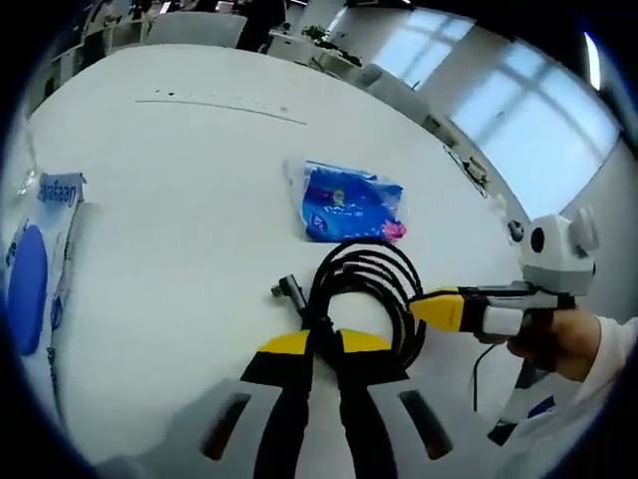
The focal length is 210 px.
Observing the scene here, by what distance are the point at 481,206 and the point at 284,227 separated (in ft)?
2.90

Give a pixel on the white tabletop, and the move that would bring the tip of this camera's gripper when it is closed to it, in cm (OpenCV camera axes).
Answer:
(189, 170), offset (-12.2, -11.2, 3.5)

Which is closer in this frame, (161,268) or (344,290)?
(161,268)

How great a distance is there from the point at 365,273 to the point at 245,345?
0.377 feet

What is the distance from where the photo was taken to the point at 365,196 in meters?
0.23

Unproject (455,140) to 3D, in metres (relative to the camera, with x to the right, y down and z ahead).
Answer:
(1.443, -1.073, 1.831)

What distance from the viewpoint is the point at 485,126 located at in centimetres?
155.8

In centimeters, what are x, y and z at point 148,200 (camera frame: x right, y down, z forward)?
(-14.3, -3.0, 12.4)

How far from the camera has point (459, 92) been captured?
1.75 m

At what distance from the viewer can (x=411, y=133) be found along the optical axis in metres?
0.69

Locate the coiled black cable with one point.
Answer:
(364, 284)

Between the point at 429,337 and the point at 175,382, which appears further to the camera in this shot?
the point at 429,337

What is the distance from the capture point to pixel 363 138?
0.38 metres

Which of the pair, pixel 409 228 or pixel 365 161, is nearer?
pixel 409 228

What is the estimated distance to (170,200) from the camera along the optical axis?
13.5 centimetres

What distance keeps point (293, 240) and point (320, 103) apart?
37.9 cm

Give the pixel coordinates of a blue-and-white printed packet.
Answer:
(40,269)

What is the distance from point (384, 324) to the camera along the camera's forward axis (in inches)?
6.63

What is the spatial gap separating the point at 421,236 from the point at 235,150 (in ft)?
0.87

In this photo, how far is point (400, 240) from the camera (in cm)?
24.7
